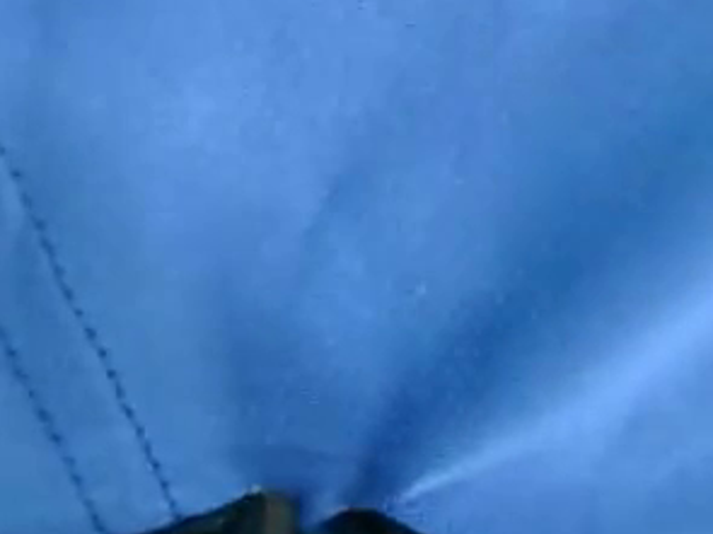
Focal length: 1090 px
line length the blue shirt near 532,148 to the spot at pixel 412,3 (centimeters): 2.0
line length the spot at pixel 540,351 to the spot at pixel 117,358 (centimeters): 4.7
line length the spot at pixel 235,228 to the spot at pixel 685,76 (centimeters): 4.9
